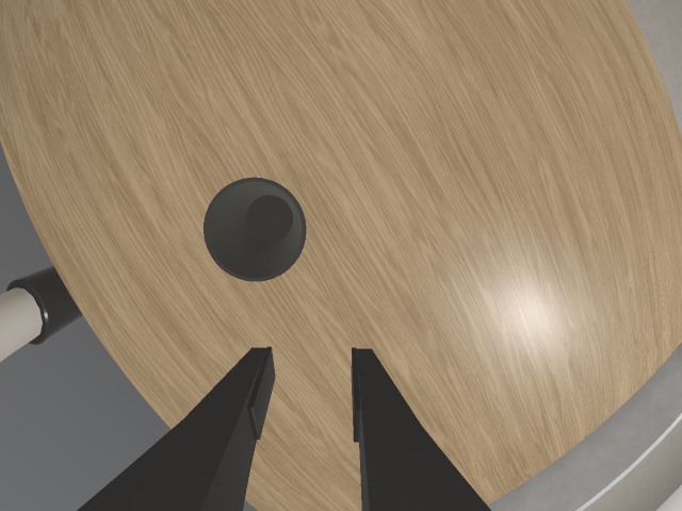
### Alignment to the surface at x=258, y=15, two components please: lateral and vertical. Report lengths in millimetres.
78 millimeters left, then 210 millimeters up.

### How far are the fingers' ends from the cup (millimetres)?
249 millimeters.

### To center the surface at x=122, y=360 on the gripper's axis, what sideways and vertical motion is required (millimetres)?
259 millimeters left, then 168 millimeters down.

### How far ahead, along the approach direction, is the surface at x=53, y=253 from the gripper fingers (millimetres)?
214 millimeters.

### The surface at x=53, y=253: left or right of the hand?
Left.

### Estimate how much forward motion is left before the fingertips draw level with the surface at x=258, y=15. Report lengths in millimetres.
272 millimeters.

### Still short of the surface at x=122, y=360 after the jaws advance 140 millimeters straight ahead? True or false?
True.

